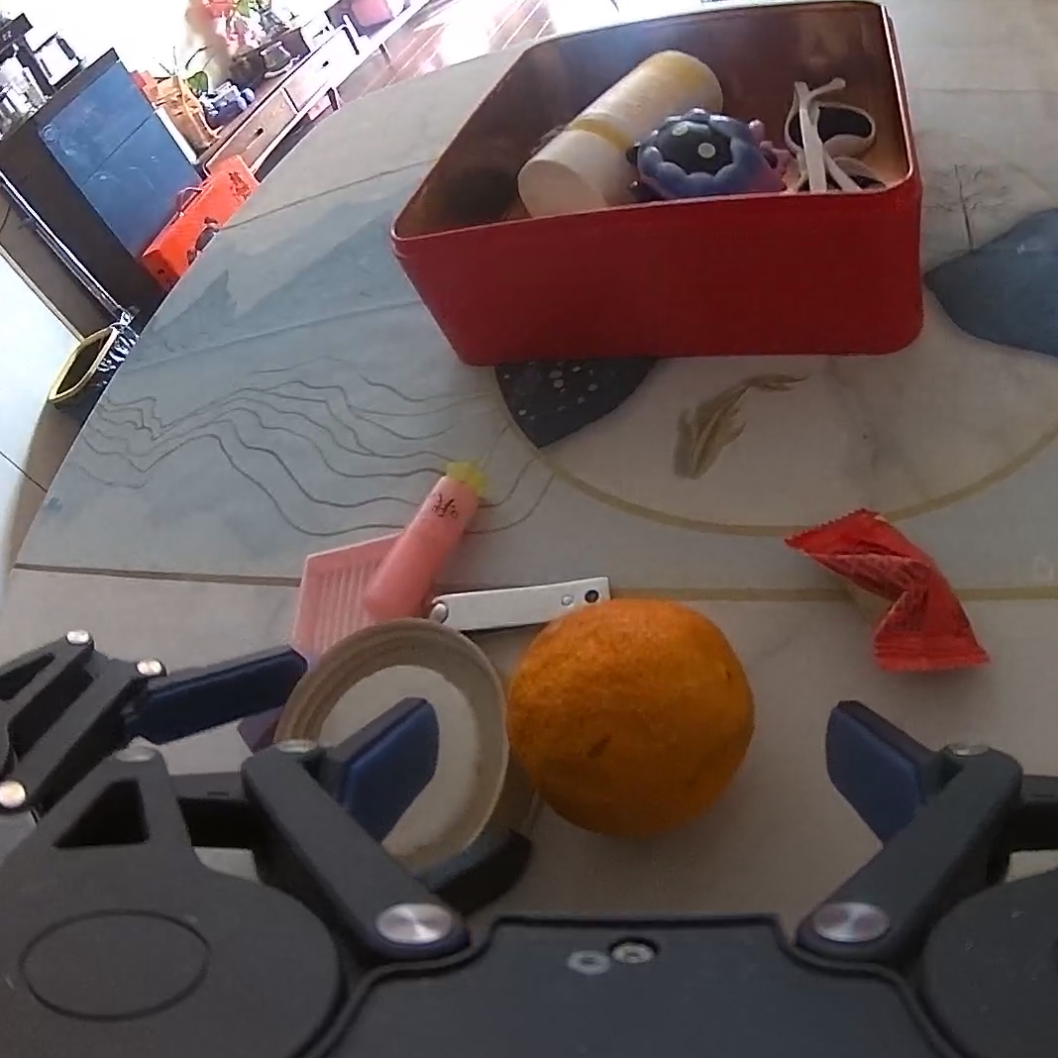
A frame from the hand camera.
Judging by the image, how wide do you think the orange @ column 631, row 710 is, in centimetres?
4.9cm
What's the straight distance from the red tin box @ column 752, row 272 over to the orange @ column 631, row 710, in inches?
5.5in
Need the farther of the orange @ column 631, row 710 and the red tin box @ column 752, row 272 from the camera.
the red tin box
